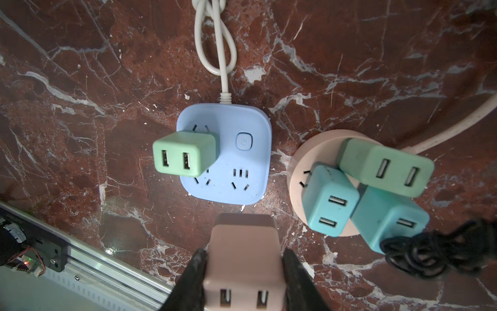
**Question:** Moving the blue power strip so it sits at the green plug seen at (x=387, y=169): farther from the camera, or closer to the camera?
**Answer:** closer

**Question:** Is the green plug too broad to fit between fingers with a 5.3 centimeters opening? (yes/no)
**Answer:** no

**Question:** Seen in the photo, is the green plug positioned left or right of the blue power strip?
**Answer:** right

